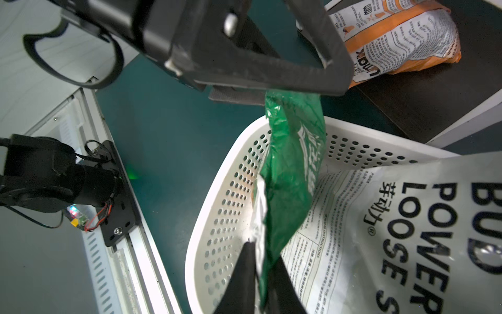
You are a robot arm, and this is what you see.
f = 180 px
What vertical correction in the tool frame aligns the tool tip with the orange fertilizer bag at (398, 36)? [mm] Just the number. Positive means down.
-116
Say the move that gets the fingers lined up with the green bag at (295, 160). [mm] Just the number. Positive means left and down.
-24, -38
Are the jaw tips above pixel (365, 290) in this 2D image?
yes
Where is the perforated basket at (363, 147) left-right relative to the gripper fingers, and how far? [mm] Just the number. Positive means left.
-114
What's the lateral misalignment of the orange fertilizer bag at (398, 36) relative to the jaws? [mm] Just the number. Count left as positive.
-198
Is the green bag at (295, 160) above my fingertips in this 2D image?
yes
